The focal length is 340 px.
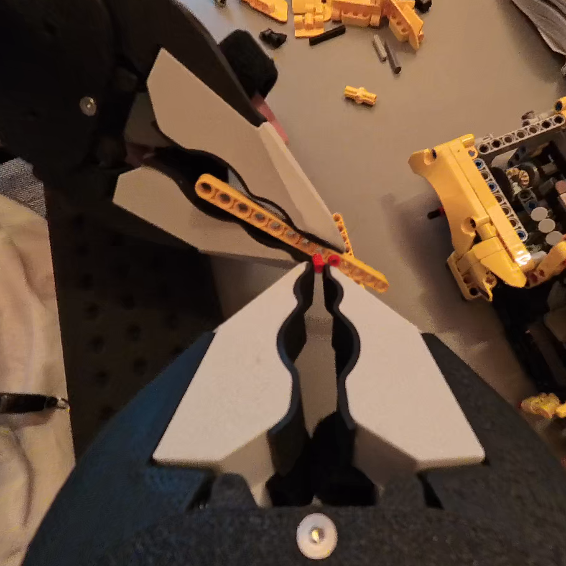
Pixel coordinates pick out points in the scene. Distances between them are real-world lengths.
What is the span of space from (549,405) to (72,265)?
0.29m

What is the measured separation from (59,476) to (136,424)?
0.19m

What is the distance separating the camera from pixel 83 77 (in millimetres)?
136

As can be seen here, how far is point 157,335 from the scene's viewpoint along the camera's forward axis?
0.21 m

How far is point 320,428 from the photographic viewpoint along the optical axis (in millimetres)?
198

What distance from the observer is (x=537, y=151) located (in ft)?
0.67

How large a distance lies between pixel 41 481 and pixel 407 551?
235 millimetres

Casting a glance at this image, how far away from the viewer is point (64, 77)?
13.8 cm

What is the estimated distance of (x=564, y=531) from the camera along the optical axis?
46 millimetres

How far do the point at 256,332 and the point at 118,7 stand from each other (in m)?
0.12

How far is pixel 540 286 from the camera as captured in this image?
17.4 cm

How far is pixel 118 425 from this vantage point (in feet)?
0.24

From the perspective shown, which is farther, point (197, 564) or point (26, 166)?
point (26, 166)

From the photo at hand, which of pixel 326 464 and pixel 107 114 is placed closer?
pixel 107 114

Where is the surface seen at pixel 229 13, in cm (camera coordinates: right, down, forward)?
(-4.2, -23.0, 31.4)

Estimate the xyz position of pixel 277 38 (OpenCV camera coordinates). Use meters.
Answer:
(-0.001, -0.196, 0.289)

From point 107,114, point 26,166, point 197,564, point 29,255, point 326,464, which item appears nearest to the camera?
point 197,564

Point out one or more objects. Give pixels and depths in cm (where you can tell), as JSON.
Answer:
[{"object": "beam", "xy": [252, 213], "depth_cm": 14.9}, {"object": "small red pin", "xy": [317, 261]}]
